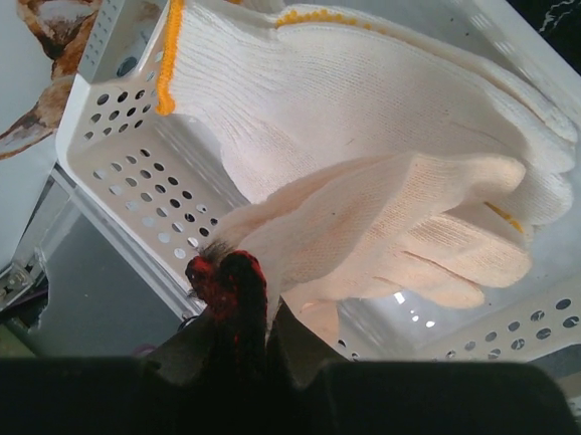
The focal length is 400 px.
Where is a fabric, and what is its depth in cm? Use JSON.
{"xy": [310, 90], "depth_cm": 20.7}
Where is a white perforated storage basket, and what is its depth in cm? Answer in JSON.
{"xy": [151, 170], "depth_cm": 28.8}
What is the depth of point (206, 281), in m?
0.117
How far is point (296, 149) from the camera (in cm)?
23.7
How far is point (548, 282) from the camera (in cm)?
23.5
